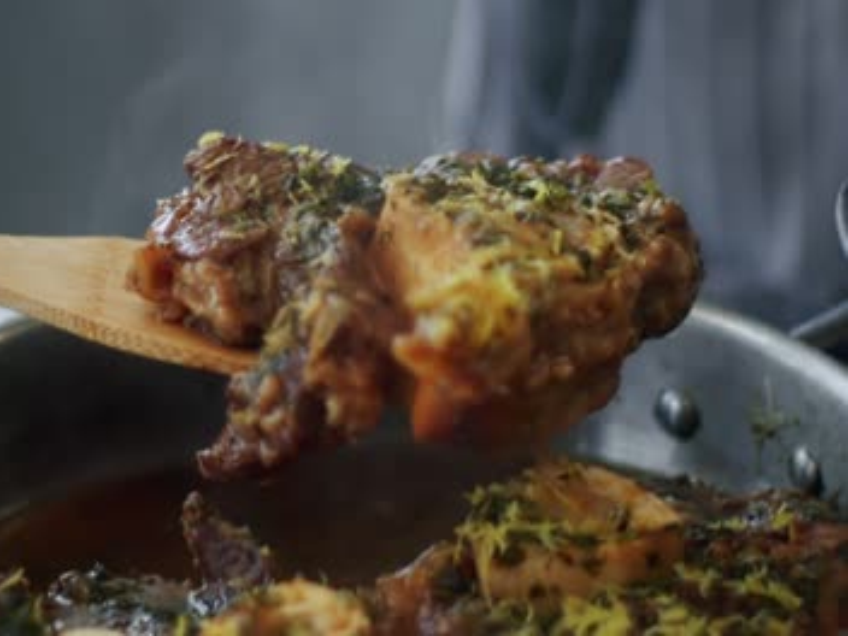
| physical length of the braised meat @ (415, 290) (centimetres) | 11.5 |
